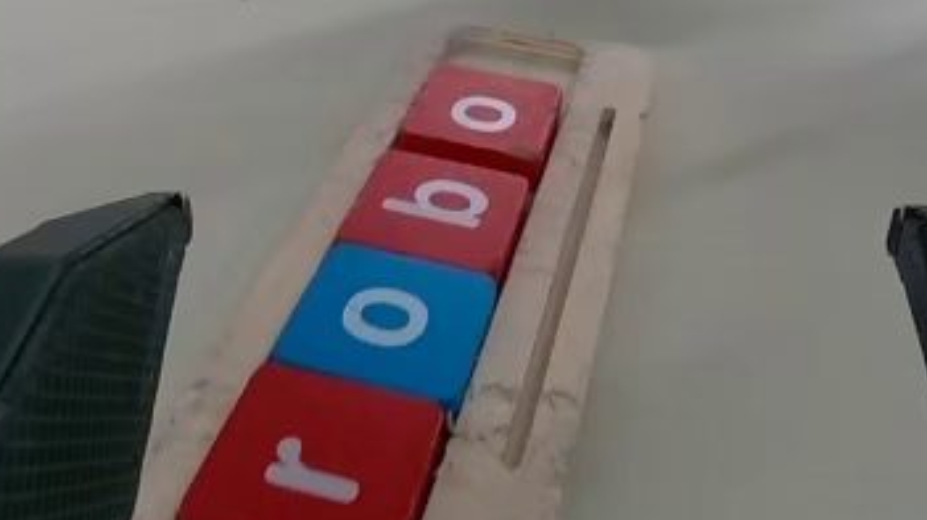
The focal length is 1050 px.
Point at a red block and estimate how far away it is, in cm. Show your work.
Position in the image: (315, 476)
Edge pixels: (214, 445), (425, 505)
Size in the image = √((425 − 214)² + (505 − 445)²) = 219 px
True size ≈ 3.5 cm
Depth = focal length × true size / size in the image = 1050 × 3.5 / 219 = 16.8 cm
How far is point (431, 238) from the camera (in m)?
0.212
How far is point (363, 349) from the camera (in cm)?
18.5
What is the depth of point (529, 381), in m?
0.192
